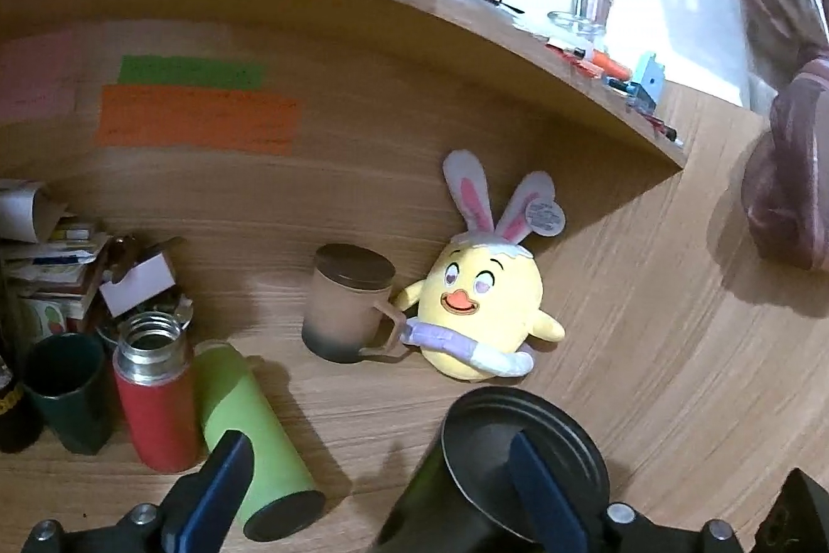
[request] camera to the beige mug at <352, 280> distance pls
[reply] 387 mm
[request] Of the two, the dark green cup at <66, 379> and the yellow plush chick at <477, 303>, which is closest to the camera?
[reply] The dark green cup
[request] How much jaw opening does the beige mug at <352, 280> require?
[reply] 100 mm
